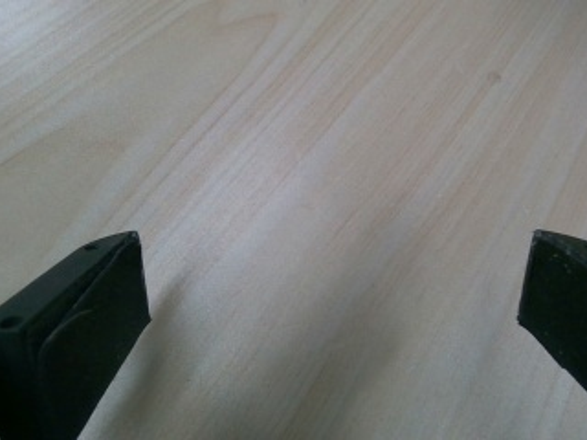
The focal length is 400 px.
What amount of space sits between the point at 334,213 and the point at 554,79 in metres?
0.117

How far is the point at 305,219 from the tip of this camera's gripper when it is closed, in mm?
20

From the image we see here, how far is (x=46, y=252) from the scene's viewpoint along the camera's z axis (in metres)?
0.118

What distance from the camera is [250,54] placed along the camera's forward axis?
0.500 ft

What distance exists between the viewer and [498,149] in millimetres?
151

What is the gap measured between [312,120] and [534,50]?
10.8cm

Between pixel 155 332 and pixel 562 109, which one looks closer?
pixel 155 332

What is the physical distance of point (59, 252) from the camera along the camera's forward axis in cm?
11.8

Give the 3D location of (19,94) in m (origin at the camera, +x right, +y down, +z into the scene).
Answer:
(-0.093, -0.043, 0.135)

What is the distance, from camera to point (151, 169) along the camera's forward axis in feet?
0.429

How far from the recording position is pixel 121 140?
0.133 metres

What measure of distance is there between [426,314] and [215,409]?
69 millimetres

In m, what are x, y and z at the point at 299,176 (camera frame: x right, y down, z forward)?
(0.002, -0.015, 0.137)

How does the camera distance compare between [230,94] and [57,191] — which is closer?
[57,191]

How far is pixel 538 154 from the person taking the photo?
152 mm

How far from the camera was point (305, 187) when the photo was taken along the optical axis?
136 millimetres

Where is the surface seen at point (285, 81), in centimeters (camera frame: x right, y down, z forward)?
(-0.3, -5.2, 15.0)

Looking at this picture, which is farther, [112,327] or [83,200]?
[83,200]

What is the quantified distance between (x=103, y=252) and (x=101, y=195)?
0.058 meters

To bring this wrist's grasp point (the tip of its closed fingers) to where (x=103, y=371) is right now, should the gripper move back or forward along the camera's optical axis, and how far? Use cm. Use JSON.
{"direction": "back", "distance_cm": 4.0}

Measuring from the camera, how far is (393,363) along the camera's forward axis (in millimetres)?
119

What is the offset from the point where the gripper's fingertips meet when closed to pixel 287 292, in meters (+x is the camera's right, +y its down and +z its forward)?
(-0.012, 0.015, 0.009)

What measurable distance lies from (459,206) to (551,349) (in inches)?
2.49

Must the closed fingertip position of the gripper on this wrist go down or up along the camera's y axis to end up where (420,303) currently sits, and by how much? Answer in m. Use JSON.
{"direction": "down", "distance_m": 0.019}

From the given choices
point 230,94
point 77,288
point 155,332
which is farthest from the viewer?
point 230,94

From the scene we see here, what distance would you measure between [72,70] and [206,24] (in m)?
0.052

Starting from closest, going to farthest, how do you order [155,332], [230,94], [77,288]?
[77,288] < [155,332] < [230,94]
